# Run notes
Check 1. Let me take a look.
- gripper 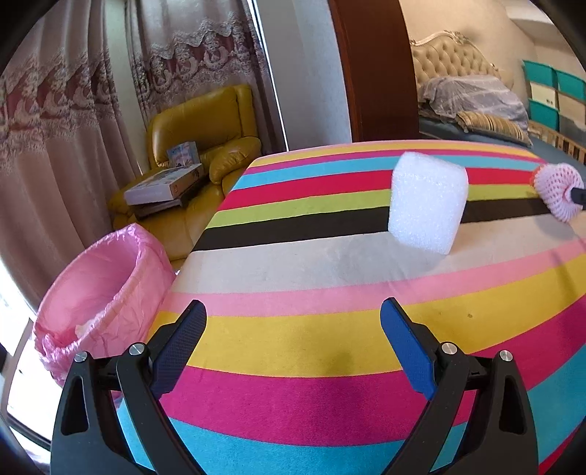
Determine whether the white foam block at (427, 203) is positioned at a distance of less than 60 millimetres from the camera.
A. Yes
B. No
B
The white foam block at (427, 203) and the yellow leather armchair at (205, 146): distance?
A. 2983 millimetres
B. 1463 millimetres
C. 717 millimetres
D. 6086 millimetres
B
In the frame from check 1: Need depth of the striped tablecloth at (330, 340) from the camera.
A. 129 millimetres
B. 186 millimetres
A
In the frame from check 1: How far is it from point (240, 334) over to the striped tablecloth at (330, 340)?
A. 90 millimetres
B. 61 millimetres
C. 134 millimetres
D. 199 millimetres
B
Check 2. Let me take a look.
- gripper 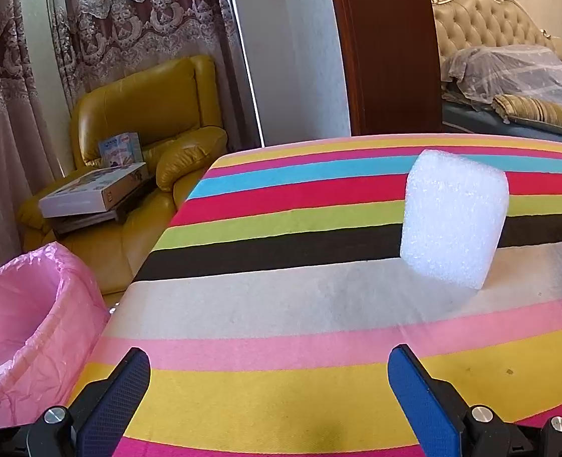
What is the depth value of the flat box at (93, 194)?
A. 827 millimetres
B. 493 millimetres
A
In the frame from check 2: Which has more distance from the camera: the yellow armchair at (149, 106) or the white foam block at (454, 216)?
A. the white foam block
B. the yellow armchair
B
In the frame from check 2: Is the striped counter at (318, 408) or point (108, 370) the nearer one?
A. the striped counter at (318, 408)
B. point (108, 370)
A
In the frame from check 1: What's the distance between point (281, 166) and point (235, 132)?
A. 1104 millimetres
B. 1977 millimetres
A
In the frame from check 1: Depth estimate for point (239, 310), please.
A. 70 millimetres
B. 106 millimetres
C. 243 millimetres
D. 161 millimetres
D
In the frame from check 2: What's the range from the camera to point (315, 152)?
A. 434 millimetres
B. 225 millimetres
A
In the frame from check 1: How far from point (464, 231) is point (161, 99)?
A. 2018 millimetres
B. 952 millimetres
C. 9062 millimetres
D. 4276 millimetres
A
